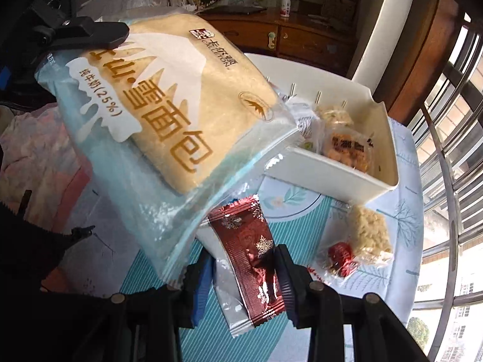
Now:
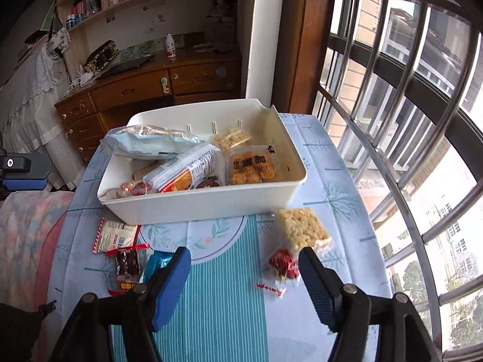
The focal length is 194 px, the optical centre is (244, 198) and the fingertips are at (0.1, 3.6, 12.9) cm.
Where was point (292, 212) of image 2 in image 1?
[368, 212]
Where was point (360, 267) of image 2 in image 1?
[395, 296]
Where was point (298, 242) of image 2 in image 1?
[366, 245]
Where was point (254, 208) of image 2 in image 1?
[335, 191]
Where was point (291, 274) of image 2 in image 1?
[342, 272]
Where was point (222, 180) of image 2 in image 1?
[317, 149]
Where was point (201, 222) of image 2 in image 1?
[278, 181]
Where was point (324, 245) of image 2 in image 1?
[385, 258]
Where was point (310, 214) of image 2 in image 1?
[382, 222]
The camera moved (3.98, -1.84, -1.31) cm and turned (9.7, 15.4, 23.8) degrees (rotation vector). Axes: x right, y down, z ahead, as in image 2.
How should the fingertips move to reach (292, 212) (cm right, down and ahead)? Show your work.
In image 1: (368, 212)
Lens distortion: too large to triangulate
Estimated depth ≈ 29.1 cm
Right of the camera ≈ 7.4 cm
Down from the camera ≈ 2.1 cm
Offset = (right, down, depth) - fingertips = (7.4, 2.1, 29.1) - (0.1, 3.6, 12.9) = (7.3, -1.5, 16.2) cm
If I closed now, would that point be between the fingertips? no
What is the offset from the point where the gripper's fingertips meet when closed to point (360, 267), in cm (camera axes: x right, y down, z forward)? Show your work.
In image 1: (395, 296)
Lens distortion: too large to triangulate
Estimated depth ≈ 26.9 cm
Right of the camera ≈ 19.6 cm
Down from the camera ≈ 11.6 cm
Offset = (right, down, depth) - fingertips = (19.6, 11.6, 26.9) - (0.1, 3.6, 12.9) = (19.5, 8.0, 14.0) cm
If I closed now, would that point be between the fingertips? no
